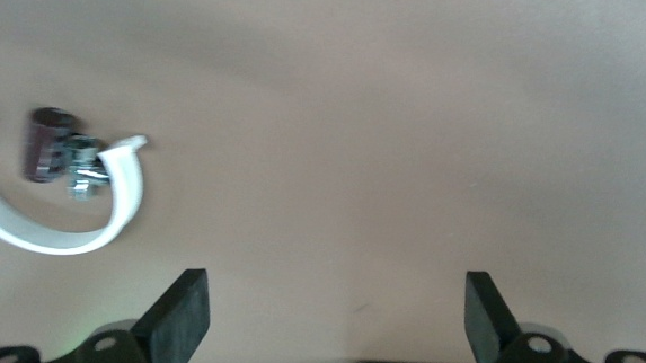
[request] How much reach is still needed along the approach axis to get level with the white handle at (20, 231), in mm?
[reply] 241 mm
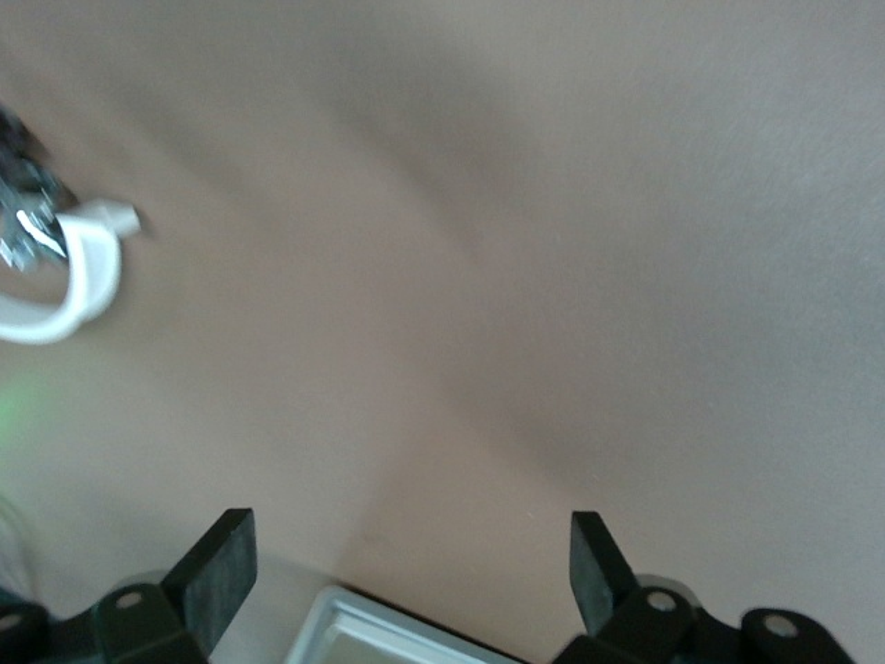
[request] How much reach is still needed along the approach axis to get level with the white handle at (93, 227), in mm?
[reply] 109 mm
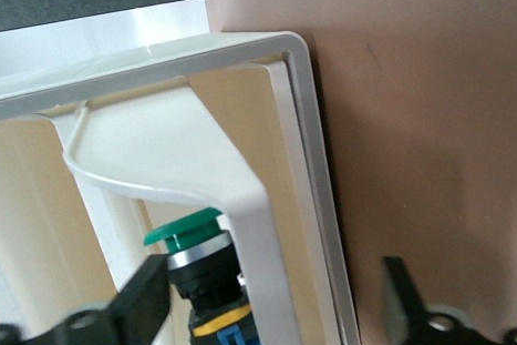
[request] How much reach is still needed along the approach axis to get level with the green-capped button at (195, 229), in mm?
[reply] 18 mm
